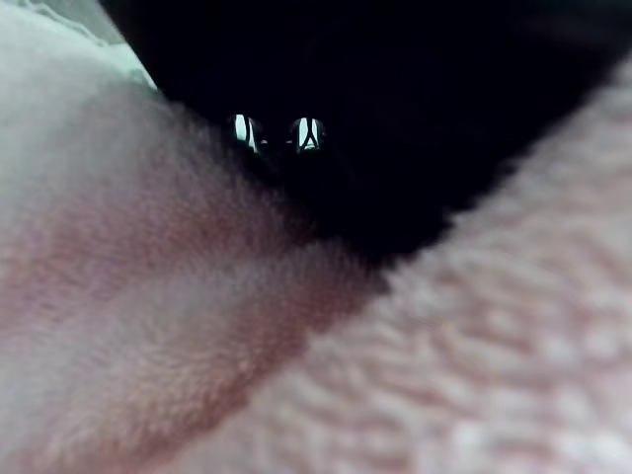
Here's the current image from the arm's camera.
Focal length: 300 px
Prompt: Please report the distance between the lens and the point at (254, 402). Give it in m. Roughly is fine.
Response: 0.07 m

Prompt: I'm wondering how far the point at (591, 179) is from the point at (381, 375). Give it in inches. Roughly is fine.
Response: 3 in

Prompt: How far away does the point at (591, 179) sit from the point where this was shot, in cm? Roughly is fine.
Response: 7 cm

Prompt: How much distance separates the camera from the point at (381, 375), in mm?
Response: 76 mm

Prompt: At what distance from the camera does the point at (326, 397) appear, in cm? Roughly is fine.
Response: 8 cm

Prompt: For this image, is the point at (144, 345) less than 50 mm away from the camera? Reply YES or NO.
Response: NO

